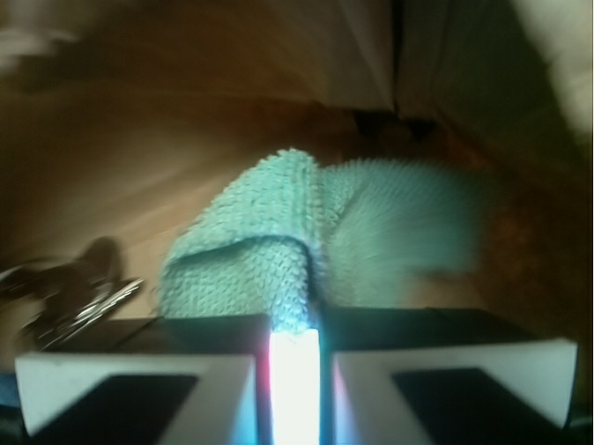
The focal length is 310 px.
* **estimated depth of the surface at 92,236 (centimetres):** 13.3
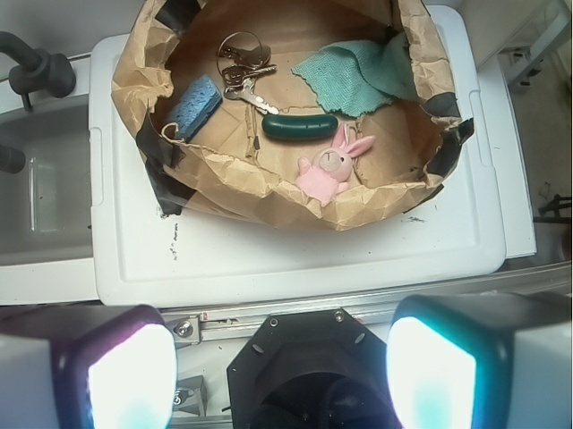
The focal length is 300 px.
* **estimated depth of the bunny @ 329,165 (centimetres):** 26.2
